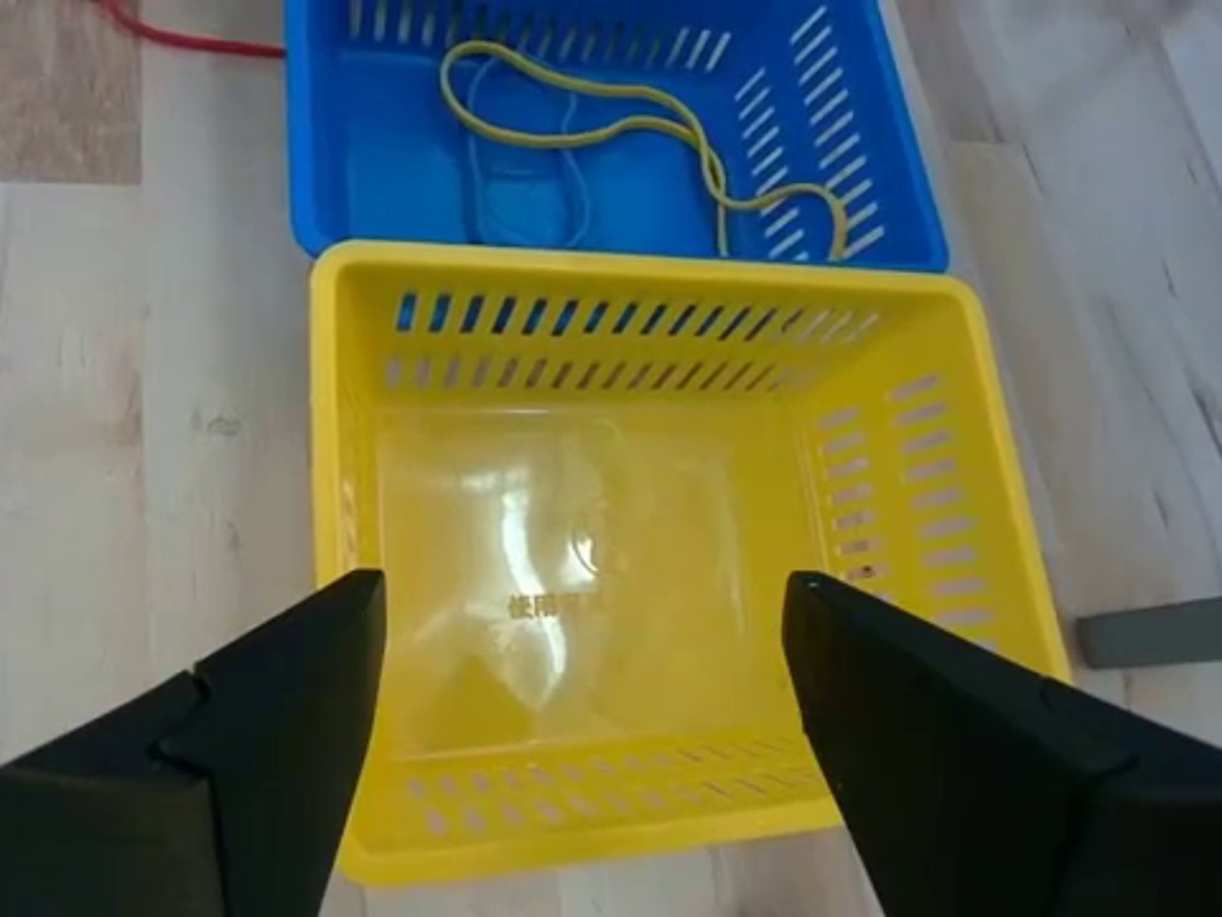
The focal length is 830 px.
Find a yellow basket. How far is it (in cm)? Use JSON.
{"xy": [627, 434], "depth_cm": 22.3}
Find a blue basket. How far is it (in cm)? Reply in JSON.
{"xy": [780, 67], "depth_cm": 24.5}
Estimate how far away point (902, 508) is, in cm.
20.5
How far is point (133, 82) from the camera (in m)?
0.221
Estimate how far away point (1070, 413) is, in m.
0.270
